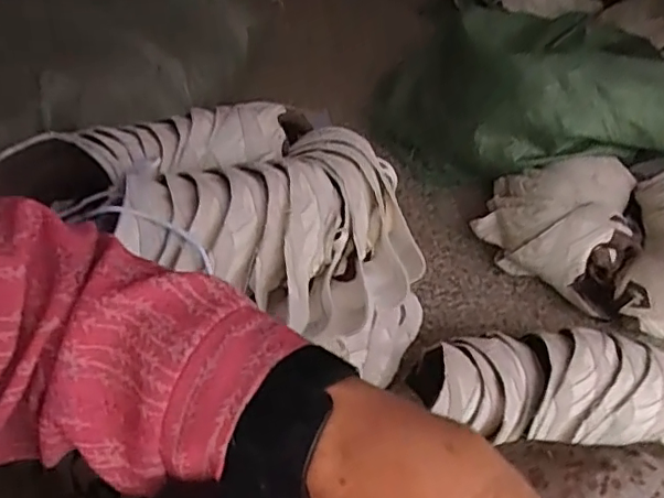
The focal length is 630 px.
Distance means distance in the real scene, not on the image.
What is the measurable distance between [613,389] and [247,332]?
62.8 centimetres

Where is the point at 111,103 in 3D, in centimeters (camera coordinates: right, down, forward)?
(-35.8, -23.8, 102.7)

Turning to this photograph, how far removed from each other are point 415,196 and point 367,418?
0.98m

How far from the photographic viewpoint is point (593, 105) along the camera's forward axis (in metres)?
0.99

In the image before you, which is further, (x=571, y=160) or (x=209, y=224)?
(x=571, y=160)

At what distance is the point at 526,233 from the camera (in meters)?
0.95

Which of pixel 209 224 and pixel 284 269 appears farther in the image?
pixel 284 269

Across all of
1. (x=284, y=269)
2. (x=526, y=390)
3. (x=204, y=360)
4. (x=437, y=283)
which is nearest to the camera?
(x=204, y=360)

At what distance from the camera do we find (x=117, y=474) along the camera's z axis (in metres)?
0.25

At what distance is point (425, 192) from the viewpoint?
118.1 cm

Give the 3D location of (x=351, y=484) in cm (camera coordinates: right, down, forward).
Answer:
(0.6, 7.8, 20.9)

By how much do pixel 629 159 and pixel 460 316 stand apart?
17.13 inches

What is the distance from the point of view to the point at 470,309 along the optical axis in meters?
0.98

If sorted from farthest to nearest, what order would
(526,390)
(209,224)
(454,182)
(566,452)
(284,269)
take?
(454,182) > (526,390) > (284,269) > (209,224) > (566,452)

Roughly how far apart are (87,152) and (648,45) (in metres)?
1.25

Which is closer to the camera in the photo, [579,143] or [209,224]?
[209,224]

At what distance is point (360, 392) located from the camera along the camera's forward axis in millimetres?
229

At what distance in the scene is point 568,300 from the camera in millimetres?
967

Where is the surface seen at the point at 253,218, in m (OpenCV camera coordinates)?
(-0.071, -0.027, 0.571)

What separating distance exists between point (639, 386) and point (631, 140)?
17.18 inches

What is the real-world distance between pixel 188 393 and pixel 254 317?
3.9cm

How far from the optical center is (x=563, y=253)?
925mm

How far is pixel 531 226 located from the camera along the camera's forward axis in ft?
3.11
